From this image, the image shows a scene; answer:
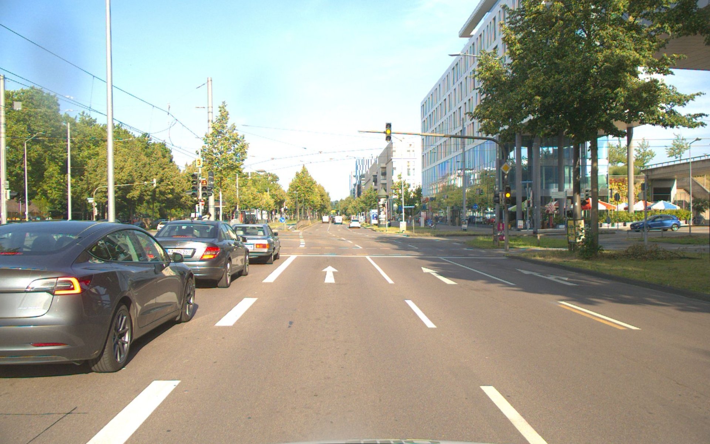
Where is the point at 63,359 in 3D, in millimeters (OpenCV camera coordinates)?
(-2561, 1159, 5143)

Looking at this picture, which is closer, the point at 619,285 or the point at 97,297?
the point at 97,297

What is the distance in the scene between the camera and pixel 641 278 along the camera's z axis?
15.1 m

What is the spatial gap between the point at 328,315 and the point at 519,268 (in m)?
11.2

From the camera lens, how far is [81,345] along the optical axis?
5266mm

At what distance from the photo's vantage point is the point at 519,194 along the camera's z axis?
65308 mm

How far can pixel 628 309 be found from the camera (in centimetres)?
1052

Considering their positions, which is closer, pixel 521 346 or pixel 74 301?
pixel 74 301

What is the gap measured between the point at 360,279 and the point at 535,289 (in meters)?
4.42

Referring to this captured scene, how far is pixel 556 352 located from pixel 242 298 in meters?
6.32

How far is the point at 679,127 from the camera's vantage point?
20.6 m

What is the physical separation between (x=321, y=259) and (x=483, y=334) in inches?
574

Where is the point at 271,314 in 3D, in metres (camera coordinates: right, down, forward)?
(-1.44, 1.48, 9.62)

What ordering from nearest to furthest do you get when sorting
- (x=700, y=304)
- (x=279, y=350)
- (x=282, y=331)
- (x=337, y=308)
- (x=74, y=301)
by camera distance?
1. (x=74, y=301)
2. (x=279, y=350)
3. (x=282, y=331)
4. (x=337, y=308)
5. (x=700, y=304)

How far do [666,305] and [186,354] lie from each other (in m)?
8.91

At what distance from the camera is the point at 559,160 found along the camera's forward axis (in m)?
66.6

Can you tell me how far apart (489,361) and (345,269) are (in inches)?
469

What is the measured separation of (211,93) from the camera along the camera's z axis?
33453 millimetres

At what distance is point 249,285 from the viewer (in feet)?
45.1

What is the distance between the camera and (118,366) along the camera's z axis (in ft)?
18.9

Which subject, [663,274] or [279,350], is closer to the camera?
[279,350]

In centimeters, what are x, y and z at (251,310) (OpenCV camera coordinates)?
(-180, 146, 985)

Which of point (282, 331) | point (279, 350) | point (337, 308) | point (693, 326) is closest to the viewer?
point (279, 350)
